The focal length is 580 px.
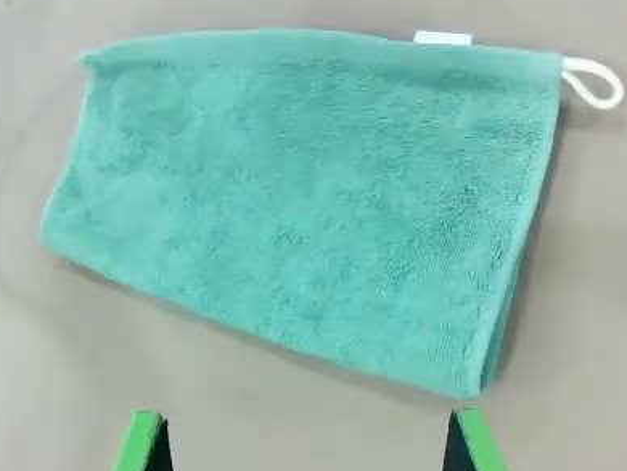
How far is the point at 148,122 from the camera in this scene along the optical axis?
1.277ft

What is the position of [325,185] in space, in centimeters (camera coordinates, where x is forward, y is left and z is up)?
(31.5, -0.7, 2.7)

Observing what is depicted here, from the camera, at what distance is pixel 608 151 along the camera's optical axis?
25.0cm

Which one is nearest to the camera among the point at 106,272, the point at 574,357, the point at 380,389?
the point at 574,357

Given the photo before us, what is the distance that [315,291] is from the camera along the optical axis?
30.6 centimetres

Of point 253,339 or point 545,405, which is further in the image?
point 253,339

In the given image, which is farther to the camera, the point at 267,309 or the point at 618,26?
the point at 267,309

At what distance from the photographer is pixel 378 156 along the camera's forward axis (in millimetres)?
302

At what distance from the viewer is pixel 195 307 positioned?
0.342 m

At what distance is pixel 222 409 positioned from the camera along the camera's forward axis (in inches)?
13.42

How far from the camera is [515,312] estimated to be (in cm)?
26.4

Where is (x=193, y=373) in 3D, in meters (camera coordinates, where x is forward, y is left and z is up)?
(0.355, 0.075, -0.087)

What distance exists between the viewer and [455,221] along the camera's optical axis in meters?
0.276

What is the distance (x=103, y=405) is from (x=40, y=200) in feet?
0.613

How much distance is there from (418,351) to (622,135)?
0.467 ft

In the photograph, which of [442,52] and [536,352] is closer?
[536,352]

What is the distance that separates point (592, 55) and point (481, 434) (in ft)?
0.714

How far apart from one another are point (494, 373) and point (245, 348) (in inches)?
5.78

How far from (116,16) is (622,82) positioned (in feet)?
1.239

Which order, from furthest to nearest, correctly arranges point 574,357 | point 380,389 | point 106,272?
point 106,272, point 380,389, point 574,357

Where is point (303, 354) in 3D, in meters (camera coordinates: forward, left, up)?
(0.319, 0.006, -0.066)

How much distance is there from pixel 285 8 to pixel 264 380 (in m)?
0.230

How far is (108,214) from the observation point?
0.393 metres
